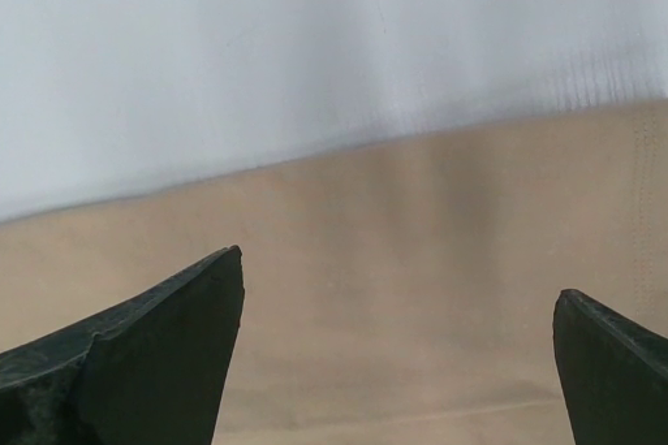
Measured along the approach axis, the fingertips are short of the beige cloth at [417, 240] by 3 inches.
